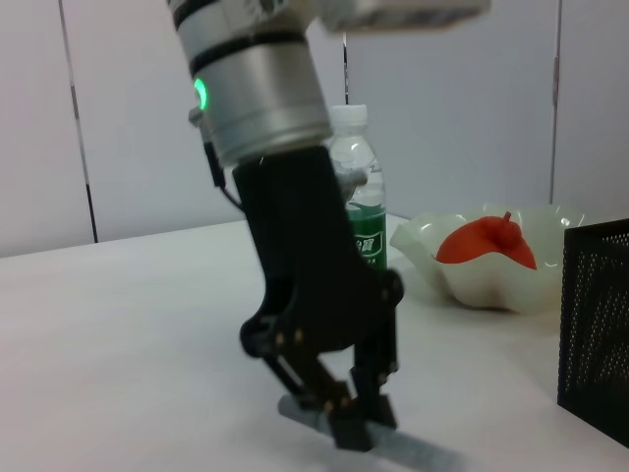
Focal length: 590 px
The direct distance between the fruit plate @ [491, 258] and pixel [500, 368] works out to 9 centimeters.
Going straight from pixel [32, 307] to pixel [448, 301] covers 40 centimeters.
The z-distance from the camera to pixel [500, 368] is 41 centimeters.
